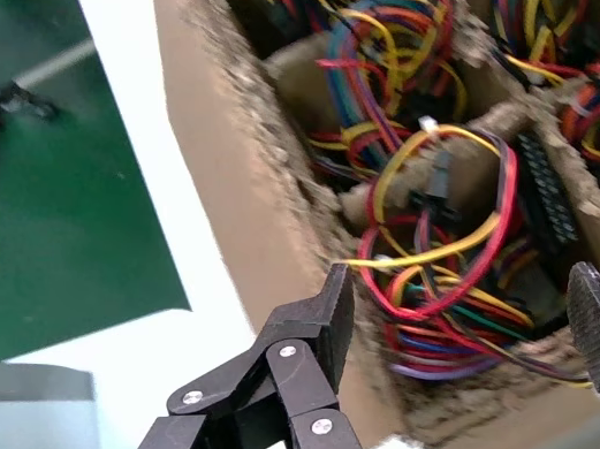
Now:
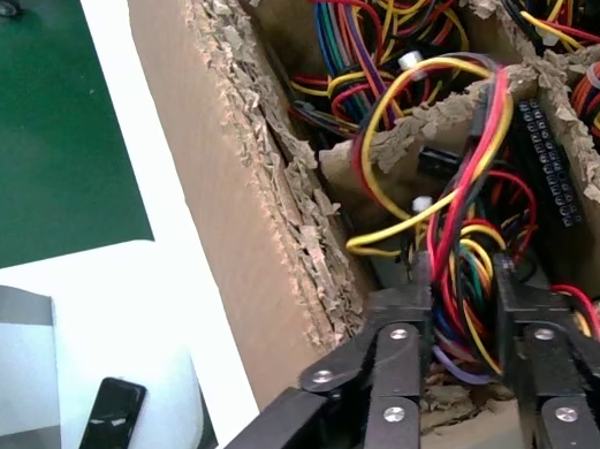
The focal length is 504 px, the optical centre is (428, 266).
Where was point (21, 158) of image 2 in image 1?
[58, 244]
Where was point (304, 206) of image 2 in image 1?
[331, 243]
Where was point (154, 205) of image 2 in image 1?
[187, 270]
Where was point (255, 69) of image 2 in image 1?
[279, 130]
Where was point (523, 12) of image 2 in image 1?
[509, 57]
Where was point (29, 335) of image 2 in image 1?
[70, 411]
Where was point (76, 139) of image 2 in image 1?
[108, 221]
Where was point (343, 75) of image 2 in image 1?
[357, 126]
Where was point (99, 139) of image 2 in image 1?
[129, 219]
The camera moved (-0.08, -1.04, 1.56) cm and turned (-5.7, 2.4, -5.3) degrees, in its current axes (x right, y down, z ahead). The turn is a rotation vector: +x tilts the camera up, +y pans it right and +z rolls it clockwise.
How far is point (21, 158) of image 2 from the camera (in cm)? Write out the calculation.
Match in image 1: (58, 244)
Lens distortion: small
Corrected for the turn = (58, 244) rotated by (5.7, -2.4, 5.3) degrees = (26, 155)
Shift in x = 26 - 21 = 5 px, too small to triangulate
Depth by eye ≈ 121.5 cm
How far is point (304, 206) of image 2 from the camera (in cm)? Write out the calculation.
Match in image 1: (331, 243)
Lens distortion: small
Corrected for the turn = (331, 243) rotated by (5.7, -2.4, 5.3) degrees = (313, 182)
Shift in y = 182 - 206 = -24 px
Pixels from centre = 182 - 266 = -84 px
Depth = (focal length · move down - pixels from centre · move ahead) / shift = (504 · (-1.04) - (-84) · 1.56) / (-24) = (-524.16 - (-131.04)) / (-24) = -393.12 / (-24) = 16.4 cm
